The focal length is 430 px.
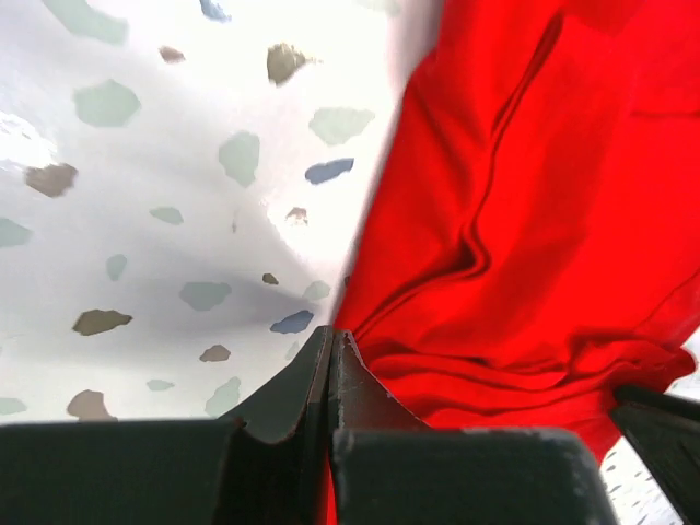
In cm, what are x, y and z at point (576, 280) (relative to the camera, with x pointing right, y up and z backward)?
(10.5, -0.7, -20.2)

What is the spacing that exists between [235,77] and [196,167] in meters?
0.027

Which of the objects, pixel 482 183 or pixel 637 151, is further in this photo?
pixel 637 151

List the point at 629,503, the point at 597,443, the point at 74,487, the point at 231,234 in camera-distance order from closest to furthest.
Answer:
1. the point at 74,487
2. the point at 231,234
3. the point at 597,443
4. the point at 629,503

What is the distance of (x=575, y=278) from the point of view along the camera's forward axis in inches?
7.85

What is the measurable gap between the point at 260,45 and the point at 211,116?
0.074 ft

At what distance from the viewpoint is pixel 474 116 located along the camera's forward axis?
0.133 metres

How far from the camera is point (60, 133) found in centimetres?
10.3

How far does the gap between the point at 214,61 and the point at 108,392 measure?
0.110m

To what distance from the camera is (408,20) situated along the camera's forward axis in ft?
0.404

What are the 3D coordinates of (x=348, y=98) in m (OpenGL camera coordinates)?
(-0.003, 0.050, -0.127)

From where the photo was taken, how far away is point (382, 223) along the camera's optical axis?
14.8 centimetres

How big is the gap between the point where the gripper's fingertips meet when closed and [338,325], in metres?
0.014

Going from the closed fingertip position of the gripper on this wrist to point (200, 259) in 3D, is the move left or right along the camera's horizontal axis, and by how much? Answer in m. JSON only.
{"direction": "left", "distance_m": 0.040}

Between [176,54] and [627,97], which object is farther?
[627,97]

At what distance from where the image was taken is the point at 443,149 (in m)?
0.139

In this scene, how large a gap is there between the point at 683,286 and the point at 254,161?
0.817ft

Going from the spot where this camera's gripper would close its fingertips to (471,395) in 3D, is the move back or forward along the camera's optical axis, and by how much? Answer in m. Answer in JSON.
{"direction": "forward", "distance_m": 0.052}

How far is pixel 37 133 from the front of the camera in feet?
0.331

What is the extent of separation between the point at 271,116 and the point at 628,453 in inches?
16.29

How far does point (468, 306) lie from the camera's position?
0.178 m

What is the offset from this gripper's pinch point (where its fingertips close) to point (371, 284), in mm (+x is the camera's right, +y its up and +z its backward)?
(13, 18, -6)

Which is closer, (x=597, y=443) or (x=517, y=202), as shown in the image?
(x=517, y=202)

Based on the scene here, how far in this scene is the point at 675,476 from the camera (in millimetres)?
230

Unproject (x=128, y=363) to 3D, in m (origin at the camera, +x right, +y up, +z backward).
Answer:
(-0.075, -0.032, -0.138)

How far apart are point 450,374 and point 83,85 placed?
0.166 meters

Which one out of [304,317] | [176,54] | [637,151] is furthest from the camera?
[637,151]
